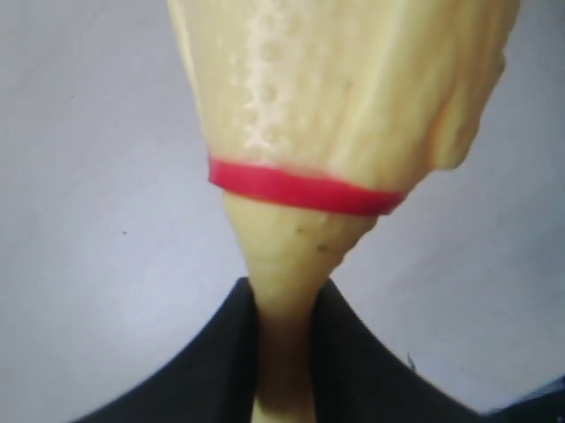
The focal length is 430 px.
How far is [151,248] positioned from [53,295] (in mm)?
96

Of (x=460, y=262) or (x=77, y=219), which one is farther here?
(x=77, y=219)

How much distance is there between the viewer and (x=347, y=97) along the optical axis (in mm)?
82

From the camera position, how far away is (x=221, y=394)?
0.215 ft

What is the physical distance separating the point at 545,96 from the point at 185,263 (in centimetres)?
26.1

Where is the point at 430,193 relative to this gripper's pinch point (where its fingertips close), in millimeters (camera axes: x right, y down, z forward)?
(94, -31, 161)

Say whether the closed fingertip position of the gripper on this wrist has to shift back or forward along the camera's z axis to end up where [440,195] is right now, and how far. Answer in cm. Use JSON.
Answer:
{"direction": "forward", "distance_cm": 16.0}

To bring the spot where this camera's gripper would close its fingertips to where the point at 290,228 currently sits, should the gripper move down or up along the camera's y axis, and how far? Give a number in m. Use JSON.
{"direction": "up", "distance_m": 0.024}

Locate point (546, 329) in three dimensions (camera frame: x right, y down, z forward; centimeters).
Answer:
(16.2, 8.4, 26.9)

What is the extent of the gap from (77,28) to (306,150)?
12.46 inches

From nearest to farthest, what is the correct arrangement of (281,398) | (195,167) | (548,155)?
(281,398)
(548,155)
(195,167)

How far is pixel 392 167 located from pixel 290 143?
2.1cm

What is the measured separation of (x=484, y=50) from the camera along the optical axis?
0.08m

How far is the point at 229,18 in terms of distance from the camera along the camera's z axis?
8.3 centimetres

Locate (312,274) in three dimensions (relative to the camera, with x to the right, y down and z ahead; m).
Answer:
(0.007, 0.018, 0.097)

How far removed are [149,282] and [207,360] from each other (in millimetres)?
272

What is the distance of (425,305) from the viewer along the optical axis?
28.5 centimetres

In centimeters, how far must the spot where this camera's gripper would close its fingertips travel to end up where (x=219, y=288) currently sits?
20.8

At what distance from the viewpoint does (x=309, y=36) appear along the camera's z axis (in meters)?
0.08

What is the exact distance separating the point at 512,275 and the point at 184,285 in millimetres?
222

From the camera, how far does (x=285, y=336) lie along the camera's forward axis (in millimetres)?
101

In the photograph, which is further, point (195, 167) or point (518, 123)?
point (195, 167)

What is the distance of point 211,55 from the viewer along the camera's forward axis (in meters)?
0.09

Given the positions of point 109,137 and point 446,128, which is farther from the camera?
point 109,137

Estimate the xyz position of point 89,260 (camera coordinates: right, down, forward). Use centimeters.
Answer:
(-15.0, 5.4, 34.3)

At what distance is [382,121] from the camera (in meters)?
0.08

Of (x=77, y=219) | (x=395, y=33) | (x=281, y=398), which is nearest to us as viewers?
(x=395, y=33)
